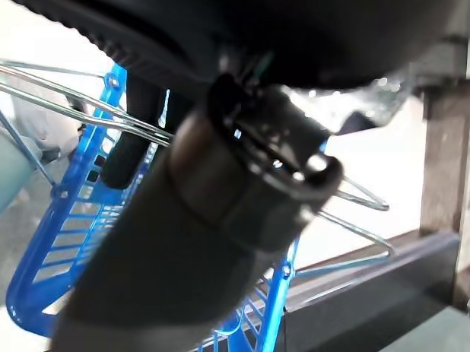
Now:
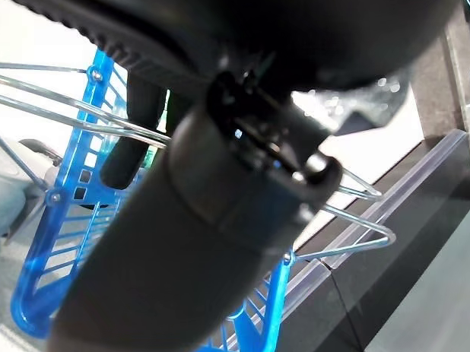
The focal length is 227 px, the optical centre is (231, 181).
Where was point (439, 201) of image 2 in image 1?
[412, 290]
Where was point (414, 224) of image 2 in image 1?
[379, 302]
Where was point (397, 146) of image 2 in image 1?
[391, 224]
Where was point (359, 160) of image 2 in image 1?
[349, 222]
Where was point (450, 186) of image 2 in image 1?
[427, 281]
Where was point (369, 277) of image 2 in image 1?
[317, 334]
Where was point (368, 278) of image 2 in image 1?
[316, 335]
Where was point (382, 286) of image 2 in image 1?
[327, 350]
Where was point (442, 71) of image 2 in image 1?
[455, 171]
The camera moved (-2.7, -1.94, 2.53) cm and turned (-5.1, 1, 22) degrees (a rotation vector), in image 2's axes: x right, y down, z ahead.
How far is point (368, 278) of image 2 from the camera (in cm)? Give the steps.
Match in image 1: (316, 335)
Lens distortion: small
With the camera's turn undone = (316, 335) rotated by (5.1, -1, -22) degrees = (353, 267)
Disparity in x = 353 - 368 = -15 px
Pixels from centre = 353 - 231 = 122 px
Depth = (focal length · move right - pixels from centre · move ahead) / disparity = (227 · (-2.7) - 122 · 2.53) / (-15) = (-612.9 - 308.66) / (-15) = -921.56 / (-15) = 61.4 cm
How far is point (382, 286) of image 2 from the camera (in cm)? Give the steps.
Match in image 1: (327, 350)
Lens distortion: small
With the camera's turn undone = (327, 350) rotated by (5.1, -1, -22) degrees = (367, 276)
Disparity in x = 367 - 382 = -15 px
Pixels from centre = 367 - 231 = 136 px
Depth = (focal length · move right - pixels from centre · move ahead) / disparity = (227 · (-2.7) - 136 · 2.53) / (-15) = (-612.9 - 344.08) / (-15) = -956.98 / (-15) = 63.8 cm
